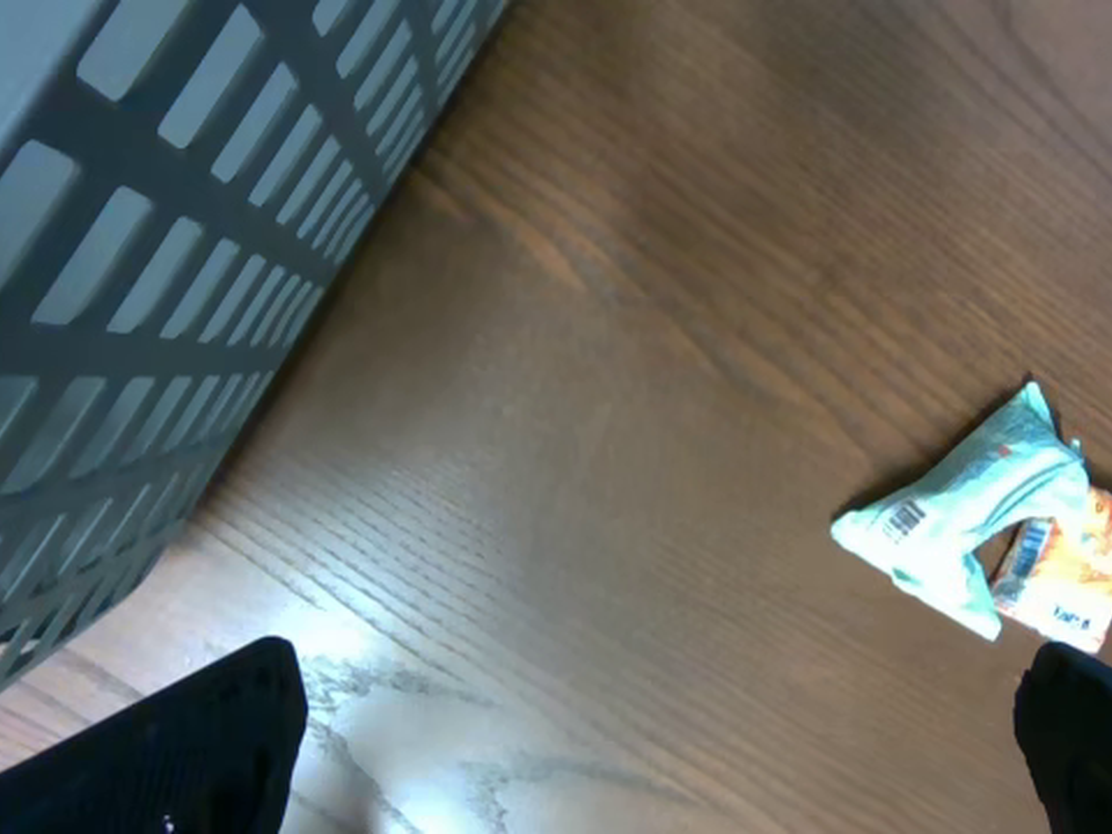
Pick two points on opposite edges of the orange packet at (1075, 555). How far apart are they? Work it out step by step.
Physical size ≈ 7.3 cm
Endpoints: (1038, 632), (1106, 495)
Apparent size = sqrt((1106 - 1038)^2 + (632 - 495)^2) = 153 px
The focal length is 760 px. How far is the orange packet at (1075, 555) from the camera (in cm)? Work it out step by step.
Depth = focal length * physical size / apparent size = 760 * 7.3 / 153 = 36.3 cm
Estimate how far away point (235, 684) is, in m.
0.083
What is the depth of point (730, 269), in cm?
36.0
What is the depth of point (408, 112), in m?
0.256
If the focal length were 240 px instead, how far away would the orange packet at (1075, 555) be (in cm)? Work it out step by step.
Depth = focal length * physical size / apparent size = 240 * 7.3 / 153 = 11.5 cm
